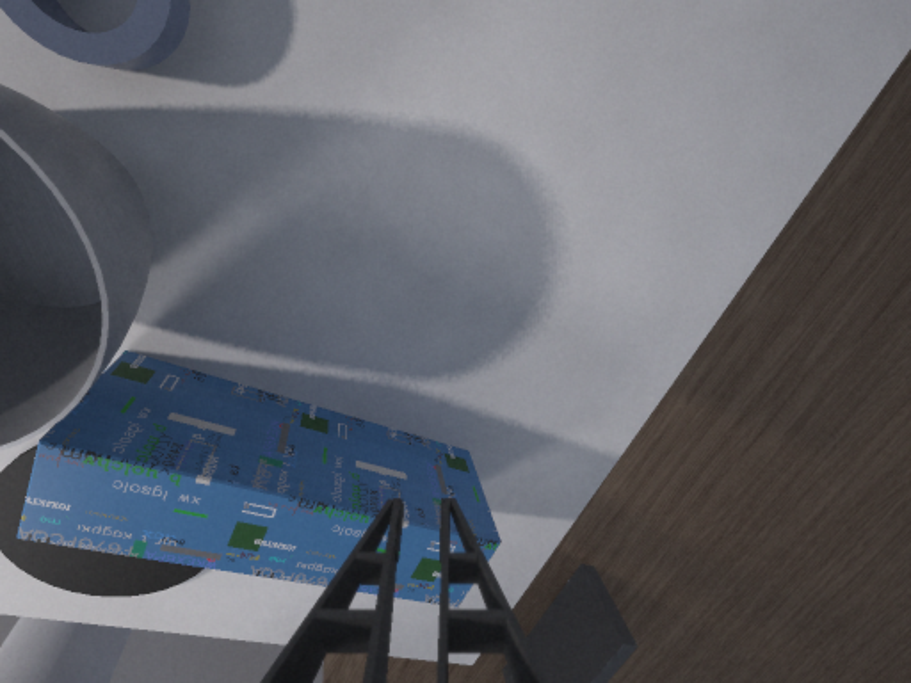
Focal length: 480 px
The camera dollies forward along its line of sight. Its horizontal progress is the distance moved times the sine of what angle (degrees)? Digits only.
28

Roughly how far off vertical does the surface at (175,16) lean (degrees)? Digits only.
1

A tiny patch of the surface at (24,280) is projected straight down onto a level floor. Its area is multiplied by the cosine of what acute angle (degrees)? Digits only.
0

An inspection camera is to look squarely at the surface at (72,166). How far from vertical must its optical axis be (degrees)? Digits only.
85

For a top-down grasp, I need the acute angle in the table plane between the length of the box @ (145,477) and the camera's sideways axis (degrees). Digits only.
27

